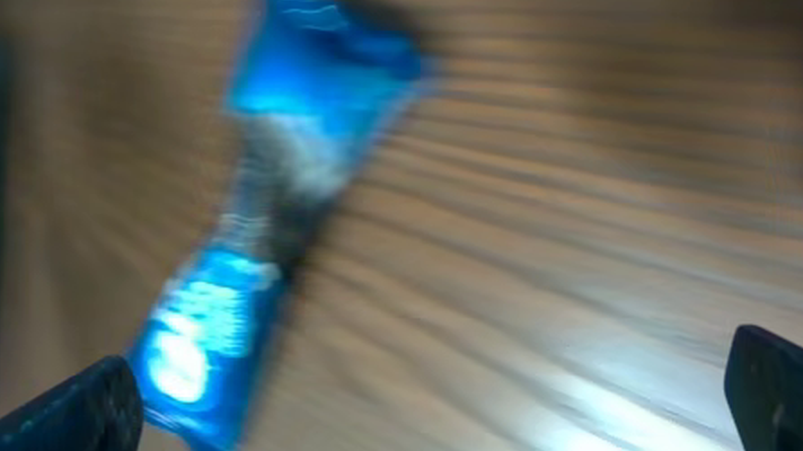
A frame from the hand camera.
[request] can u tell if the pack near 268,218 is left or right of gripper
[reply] left
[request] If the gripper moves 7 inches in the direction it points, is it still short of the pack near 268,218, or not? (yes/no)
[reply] no
